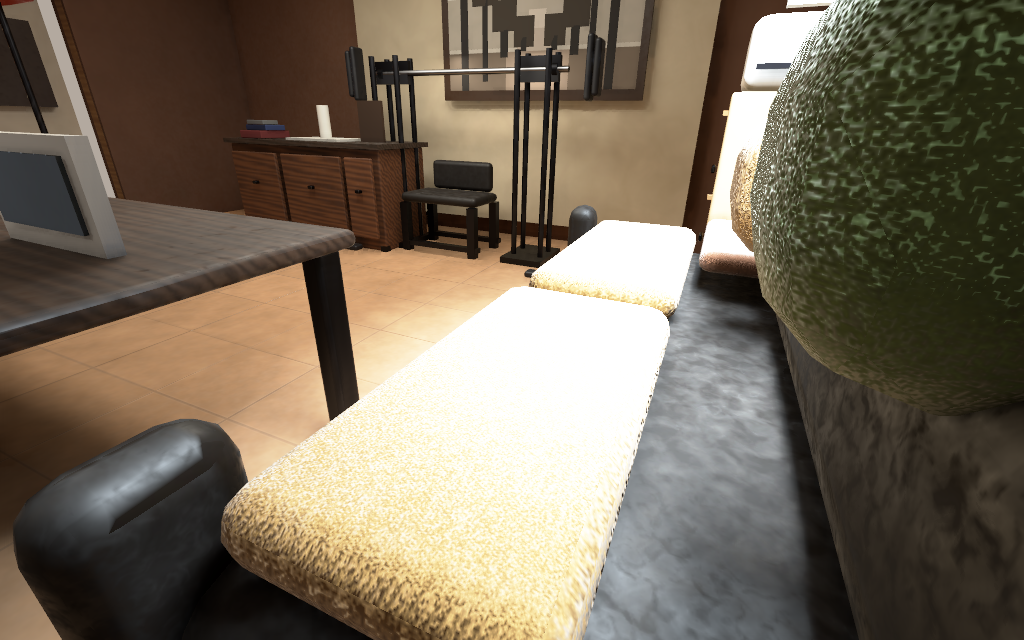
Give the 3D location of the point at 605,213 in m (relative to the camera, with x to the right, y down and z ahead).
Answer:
(0.847, -0.965, 4.049)

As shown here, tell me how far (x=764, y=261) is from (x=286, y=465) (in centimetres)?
61.0

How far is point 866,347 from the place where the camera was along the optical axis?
0.996ft

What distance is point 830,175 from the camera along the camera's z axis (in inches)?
11.67

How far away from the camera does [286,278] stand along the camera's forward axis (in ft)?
10.67

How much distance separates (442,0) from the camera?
3.87m

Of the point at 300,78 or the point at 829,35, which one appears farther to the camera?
the point at 300,78

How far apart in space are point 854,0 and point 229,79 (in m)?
6.63

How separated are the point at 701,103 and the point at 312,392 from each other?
11.201 feet

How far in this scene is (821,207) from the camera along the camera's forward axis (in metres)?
0.30

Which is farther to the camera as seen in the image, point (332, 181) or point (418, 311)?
point (332, 181)

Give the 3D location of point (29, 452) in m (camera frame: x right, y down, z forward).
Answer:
(-1.650, 0.453, 1.528)

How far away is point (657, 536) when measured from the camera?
643 millimetres

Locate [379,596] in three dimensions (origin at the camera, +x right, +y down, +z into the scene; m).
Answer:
(-0.135, 0.281, 0.455)

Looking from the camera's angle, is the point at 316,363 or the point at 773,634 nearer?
the point at 773,634

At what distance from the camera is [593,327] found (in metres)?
1.02

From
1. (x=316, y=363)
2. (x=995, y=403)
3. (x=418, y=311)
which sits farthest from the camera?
(x=418, y=311)

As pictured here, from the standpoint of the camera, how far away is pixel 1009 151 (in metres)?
0.23

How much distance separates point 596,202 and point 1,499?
3894 mm

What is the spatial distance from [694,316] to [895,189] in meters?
1.19

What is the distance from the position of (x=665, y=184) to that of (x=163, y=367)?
3.62 meters

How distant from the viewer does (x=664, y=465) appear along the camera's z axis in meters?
0.78

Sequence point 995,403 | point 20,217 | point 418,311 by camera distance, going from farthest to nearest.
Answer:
point 418,311
point 20,217
point 995,403
